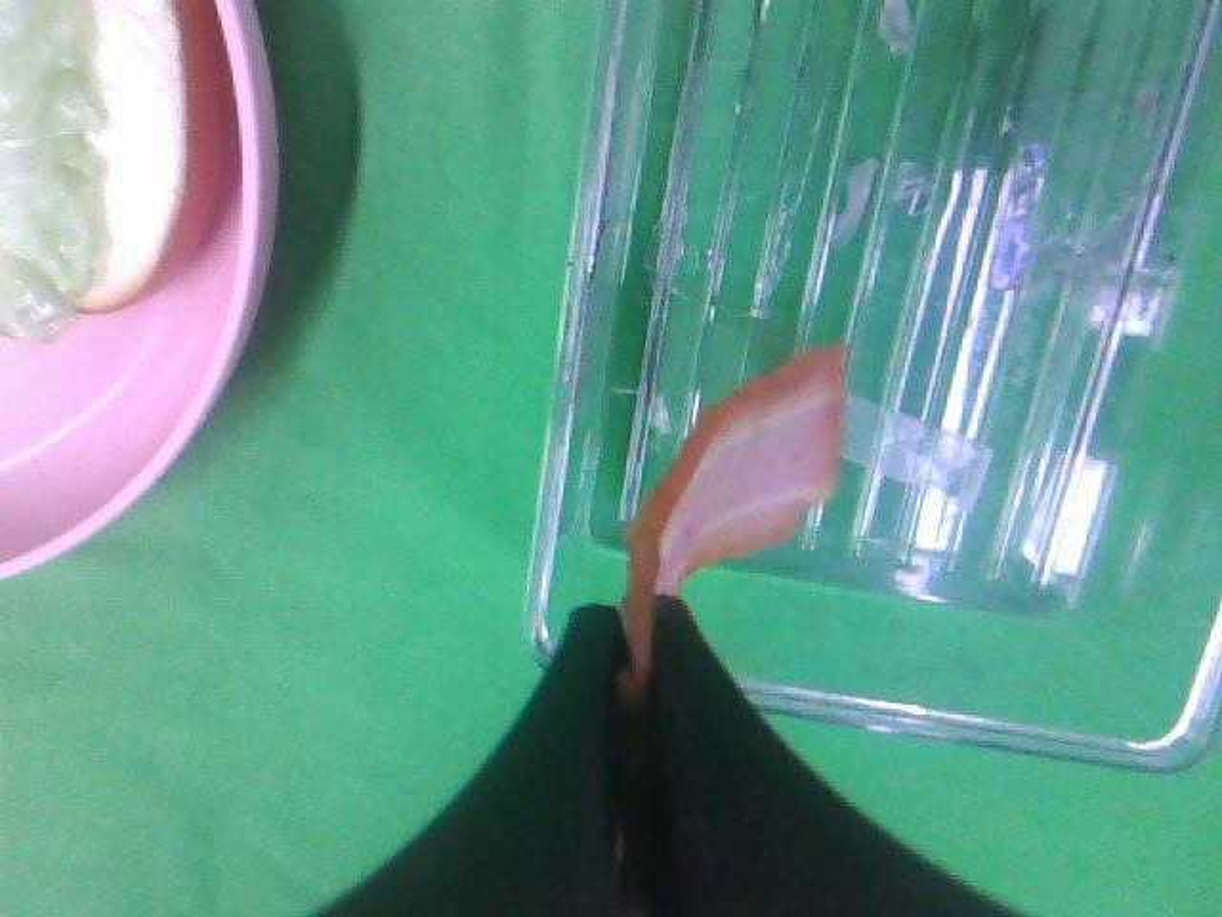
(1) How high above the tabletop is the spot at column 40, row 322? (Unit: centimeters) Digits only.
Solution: 2.6
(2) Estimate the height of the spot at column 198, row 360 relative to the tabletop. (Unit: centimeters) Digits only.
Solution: 1.6
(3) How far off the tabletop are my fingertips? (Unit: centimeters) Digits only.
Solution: 10.8
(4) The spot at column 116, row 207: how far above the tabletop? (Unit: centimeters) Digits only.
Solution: 2.6
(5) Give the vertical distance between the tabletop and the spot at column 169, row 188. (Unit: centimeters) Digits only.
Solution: 2.6
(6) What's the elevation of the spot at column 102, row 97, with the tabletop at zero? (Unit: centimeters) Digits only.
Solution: 2.7
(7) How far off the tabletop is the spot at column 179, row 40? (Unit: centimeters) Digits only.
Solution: 2.7
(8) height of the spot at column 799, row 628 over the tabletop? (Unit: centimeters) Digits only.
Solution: 0.0
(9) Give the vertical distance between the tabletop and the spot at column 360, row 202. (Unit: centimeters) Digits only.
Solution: 0.0
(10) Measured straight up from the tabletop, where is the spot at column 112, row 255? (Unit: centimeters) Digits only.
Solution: 2.6
